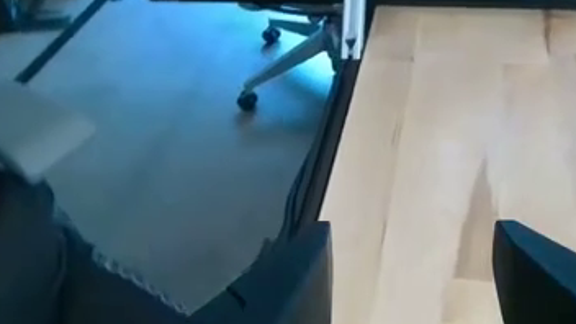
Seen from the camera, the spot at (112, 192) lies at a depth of 1.66m.
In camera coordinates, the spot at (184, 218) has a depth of 1.54m.
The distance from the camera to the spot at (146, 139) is 1.81m.
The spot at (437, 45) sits 0.53m from the camera.
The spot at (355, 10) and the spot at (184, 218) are 1.10m apart.
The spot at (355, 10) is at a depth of 0.54m.
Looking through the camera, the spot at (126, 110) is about 1.94m away.
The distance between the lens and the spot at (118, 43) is 2.29m.
